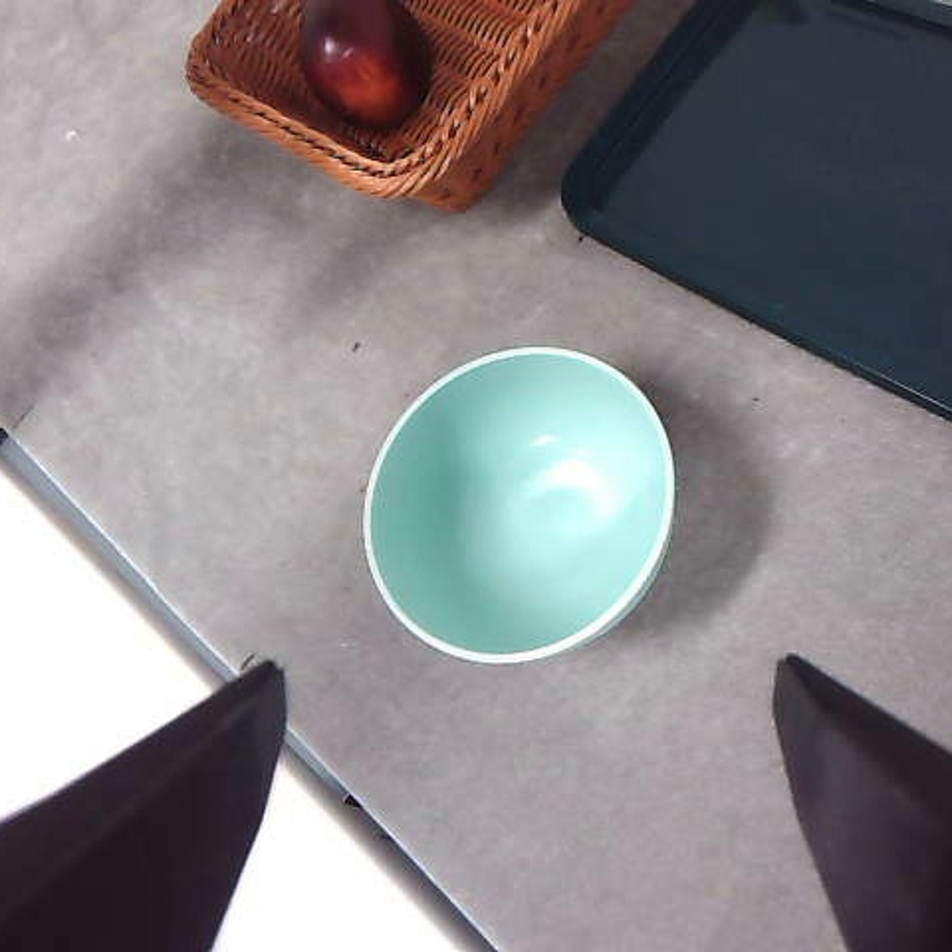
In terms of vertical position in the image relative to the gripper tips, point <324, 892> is further down.
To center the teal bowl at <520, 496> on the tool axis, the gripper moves 0.004 meters to the left and 0.075 meters down.
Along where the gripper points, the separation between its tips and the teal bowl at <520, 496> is 0.248 meters.
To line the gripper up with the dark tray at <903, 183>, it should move 0.154 meters to the right and 0.050 meters up.
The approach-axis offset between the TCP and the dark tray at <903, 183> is 0.285 meters.
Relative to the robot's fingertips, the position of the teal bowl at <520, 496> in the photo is higher.
